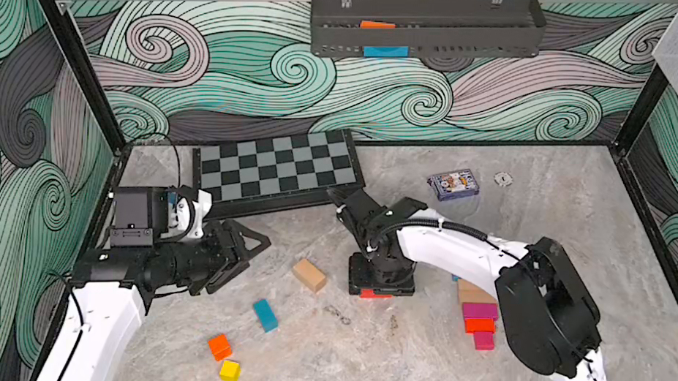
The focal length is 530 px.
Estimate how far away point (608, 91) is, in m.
1.173
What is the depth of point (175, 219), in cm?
73.2
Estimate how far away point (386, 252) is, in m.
0.754
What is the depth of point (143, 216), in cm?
62.1
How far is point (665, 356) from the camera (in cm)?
91.3
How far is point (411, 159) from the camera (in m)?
1.213
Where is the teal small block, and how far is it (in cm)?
(268, 319), 94.0 cm
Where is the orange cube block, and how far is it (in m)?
(219, 346), 0.896 m
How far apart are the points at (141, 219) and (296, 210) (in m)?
0.507
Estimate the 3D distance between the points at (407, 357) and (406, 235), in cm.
30.5
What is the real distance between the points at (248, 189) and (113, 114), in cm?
38.4
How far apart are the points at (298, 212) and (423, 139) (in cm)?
35.9
